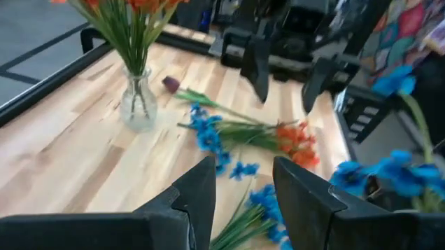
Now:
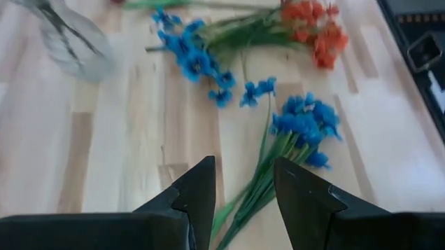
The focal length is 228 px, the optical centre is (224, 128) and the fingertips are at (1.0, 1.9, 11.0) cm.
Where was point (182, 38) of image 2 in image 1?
[205, 122]
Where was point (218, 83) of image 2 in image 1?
[219, 158]
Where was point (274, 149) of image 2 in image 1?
[244, 215]
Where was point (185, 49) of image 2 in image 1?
[205, 128]
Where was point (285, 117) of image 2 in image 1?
[259, 195]
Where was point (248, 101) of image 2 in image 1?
[235, 174]
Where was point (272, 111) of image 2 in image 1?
[250, 189]
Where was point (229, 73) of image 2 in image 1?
[228, 153]
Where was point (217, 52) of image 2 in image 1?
[224, 139]
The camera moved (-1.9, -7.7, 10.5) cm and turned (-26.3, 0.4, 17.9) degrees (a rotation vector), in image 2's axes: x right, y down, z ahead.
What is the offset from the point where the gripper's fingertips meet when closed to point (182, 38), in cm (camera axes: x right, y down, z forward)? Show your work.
Match in image 1: (205, 122)
Lens distortion: small
Without the rotation = (205, 122) rotated by (26.3, -0.4, -17.9) degrees = (182, 17)
Shift in y = 17 - 38 = -21 px
Pixels from centre = 17 - 128 = -111 px
Depth = (focal length * move down - pixels from centre * move ahead) / shift = (228 * (-7.7) - (-111) * 10.5) / (-21) = (-1755.6 - (-1165.5)) / (-21) = -590.1 / (-21) = 28.1 cm
Right of the camera = (x - centre x) * depth / focal length = (182 - 224) * 28.1 / 228 = -5.2 cm
Down from the camera = (y - centre y) * depth / focal length = (38 - 128) * 28.1 / 228 = -11.1 cm
From the fingertips = (right, down, depth) - fingertips = (-5.2, -11.1, 28.1) - (1.0, 1.9, 11.0) = (-6.2, -13.0, 17.1) cm
Between the fingers? no
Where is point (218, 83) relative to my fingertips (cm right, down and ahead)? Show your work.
Match in image 1: (219, 158)
Lens distortion: small
Without the rotation = (219, 158) rotated by (26.3, -0.4, -17.9) degrees = (210, 53)
Shift in y = 53 - 83 = -30 px
Pixels from centre = 53 - 128 = -75 px
Depth = (focal length * move down - pixels from centre * move ahead) / shift = (228 * (-7.7) - (-75) * 10.5) / (-30) = (-1755.6 - (-787.5)) / (-30) = -968.1 / (-30) = 32.3 cm
Right of the camera = (x - centre x) * depth / focal length = (218 - 224) * 32.3 / 228 = -0.8 cm
Down from the camera = (y - centre y) * depth / focal length = (83 - 128) * 32.3 / 228 = -6.4 cm
From the fingertips = (right, down, depth) - fingertips = (-0.8, -6.4, 32.3) - (1.0, 1.9, 11.0) = (-1.8, -8.3, 21.3) cm
Between the fingers? no
